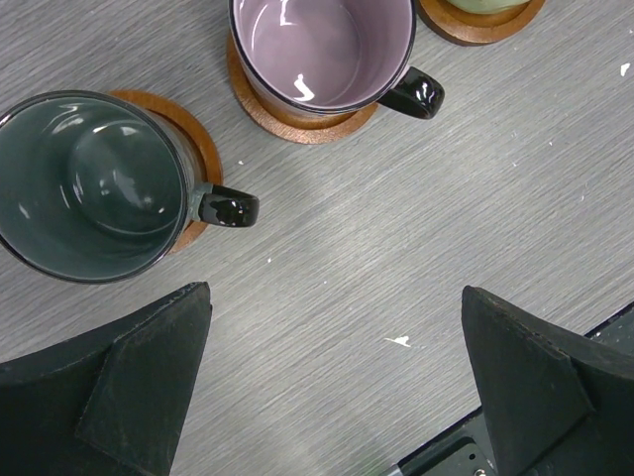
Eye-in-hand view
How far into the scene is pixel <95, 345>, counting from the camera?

About 92 millimeters from the camera.

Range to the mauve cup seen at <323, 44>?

I'd say 282 millimeters.

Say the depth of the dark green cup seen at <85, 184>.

Close to 277 millimeters.

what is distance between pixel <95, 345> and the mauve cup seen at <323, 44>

Approximately 247 millimeters.

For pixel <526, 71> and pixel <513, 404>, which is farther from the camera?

I think pixel <526, 71>.

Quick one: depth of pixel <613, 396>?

Pixel <613, 396> sits about 63 millimeters away.

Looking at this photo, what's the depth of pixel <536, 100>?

Roughly 320 millimeters from the viewpoint.

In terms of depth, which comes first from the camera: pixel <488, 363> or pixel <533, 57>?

That's pixel <488, 363>.

